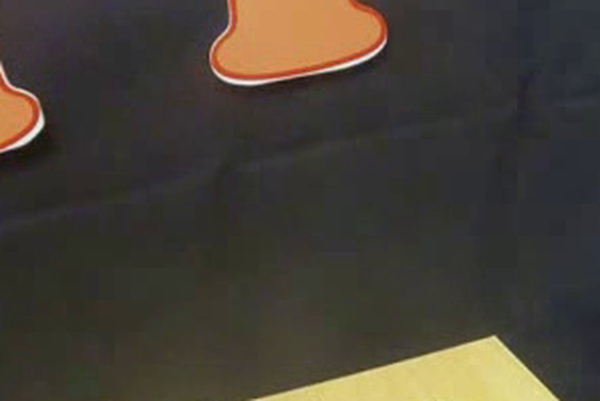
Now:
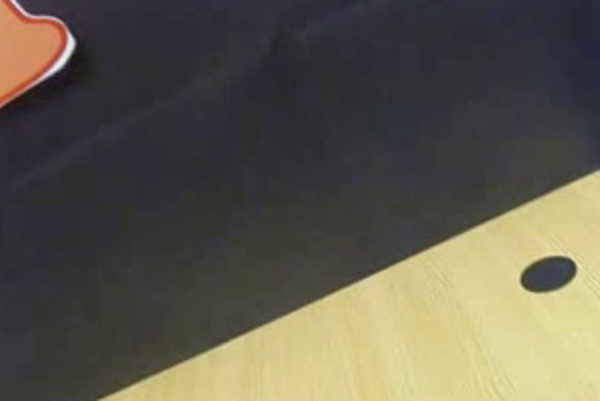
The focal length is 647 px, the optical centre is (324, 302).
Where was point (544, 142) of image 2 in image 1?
[443, 303]
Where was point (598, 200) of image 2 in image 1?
[481, 366]
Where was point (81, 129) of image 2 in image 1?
[26, 206]
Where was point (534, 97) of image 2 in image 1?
[445, 256]
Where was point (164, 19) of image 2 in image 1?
[131, 121]
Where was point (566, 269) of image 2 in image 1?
out of view
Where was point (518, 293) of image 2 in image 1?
out of view
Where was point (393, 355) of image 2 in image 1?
out of view
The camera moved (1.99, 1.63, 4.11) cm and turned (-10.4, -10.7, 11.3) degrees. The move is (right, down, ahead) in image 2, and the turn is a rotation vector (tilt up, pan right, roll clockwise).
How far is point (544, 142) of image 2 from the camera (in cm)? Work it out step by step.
Match in image 1: (443, 303)
Lens distortion: too large to triangulate
Estimated depth ≈ 61.6 cm
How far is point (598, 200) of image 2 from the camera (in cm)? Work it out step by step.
Match in image 1: (481, 366)
Lens distortion: too large to triangulate
Estimated depth ≈ 61.2 cm
